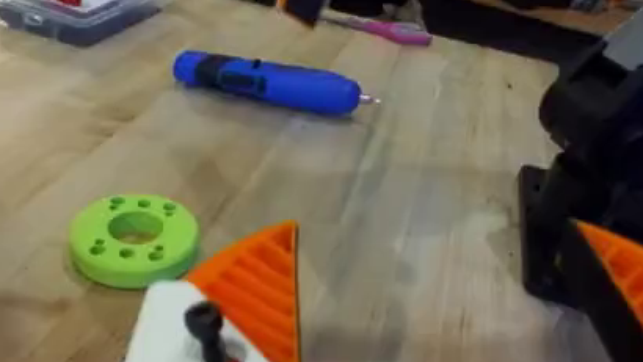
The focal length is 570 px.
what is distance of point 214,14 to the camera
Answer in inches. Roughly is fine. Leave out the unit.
34
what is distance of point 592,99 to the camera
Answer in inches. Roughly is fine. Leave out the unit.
17
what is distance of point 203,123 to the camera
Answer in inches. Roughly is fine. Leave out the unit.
23
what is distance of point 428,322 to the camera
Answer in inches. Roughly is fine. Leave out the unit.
16
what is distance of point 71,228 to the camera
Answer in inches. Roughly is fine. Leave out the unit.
15
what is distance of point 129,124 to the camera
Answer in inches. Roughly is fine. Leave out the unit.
22
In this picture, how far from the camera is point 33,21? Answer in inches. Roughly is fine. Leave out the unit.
27
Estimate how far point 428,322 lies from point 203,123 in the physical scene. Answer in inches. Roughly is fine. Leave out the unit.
12
